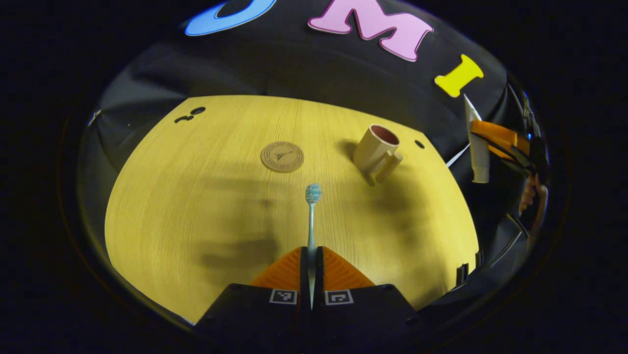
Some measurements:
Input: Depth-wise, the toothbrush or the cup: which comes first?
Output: When the toothbrush and the cup are compared by distance to the camera, the closer is the toothbrush.
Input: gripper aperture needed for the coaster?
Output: The estimated width of the coaster is 88 mm.
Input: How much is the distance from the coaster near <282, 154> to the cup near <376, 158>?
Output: The cup near <376, 158> lies at a distance from the coaster near <282, 154> of about 196 mm.
